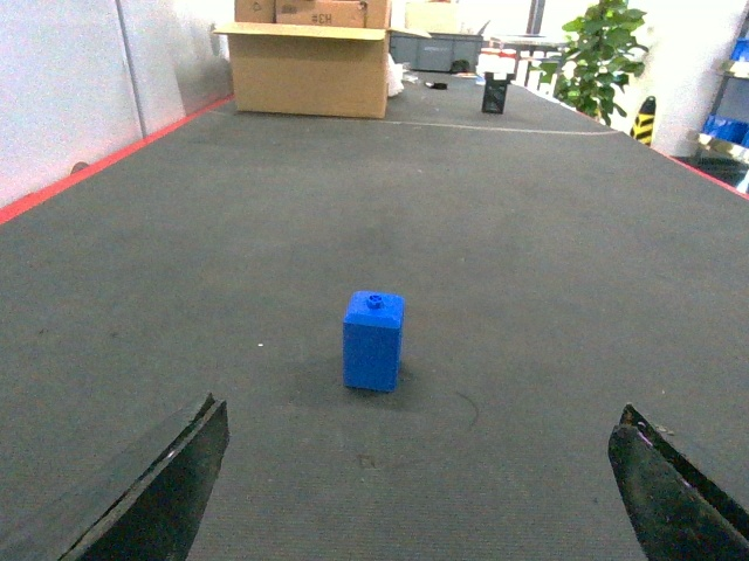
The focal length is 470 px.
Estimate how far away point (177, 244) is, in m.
0.637
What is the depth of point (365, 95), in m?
1.407
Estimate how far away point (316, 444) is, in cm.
35.2
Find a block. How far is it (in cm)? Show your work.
Pixel: (375, 341)
Opposite edges: (368, 389), (375, 293)
Size in the image = √((375 - 368)² + (389 - 293)²) = 96 px
Real size ≈ 8.4 cm
Depth = focal length · real size / size in the image = 470 · 8.4 / 96 = 41.1 cm
